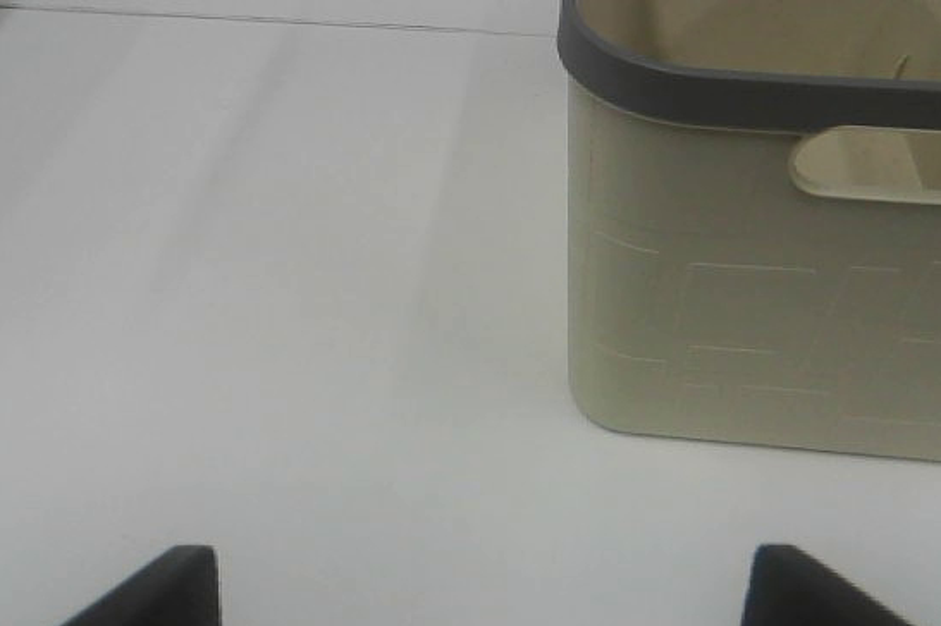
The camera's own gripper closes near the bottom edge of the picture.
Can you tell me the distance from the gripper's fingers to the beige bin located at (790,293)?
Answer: ~25.7cm
